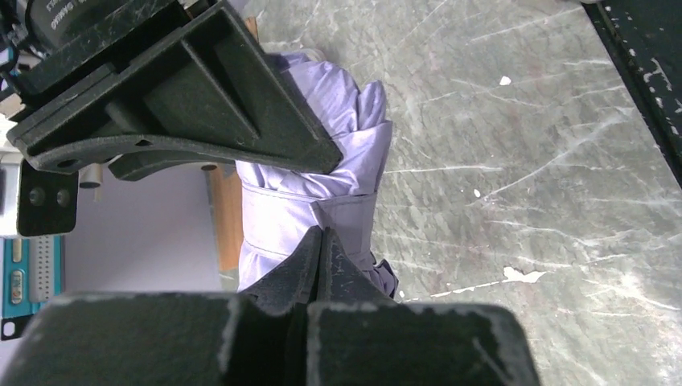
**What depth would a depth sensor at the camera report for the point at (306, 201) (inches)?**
6.2 in

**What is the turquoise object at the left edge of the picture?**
Something like a spirit level

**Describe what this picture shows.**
Black gripper parts are close to a bundle of light purple cloth lying over a grey marbled surface, with a turquoise object off to the left.

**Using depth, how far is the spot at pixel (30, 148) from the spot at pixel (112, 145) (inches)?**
1.1 in

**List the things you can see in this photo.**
Folded lavender fabric, black clamp-like jaws, grey marbled surface, turquoise tool

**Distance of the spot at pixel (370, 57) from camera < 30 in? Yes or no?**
yes

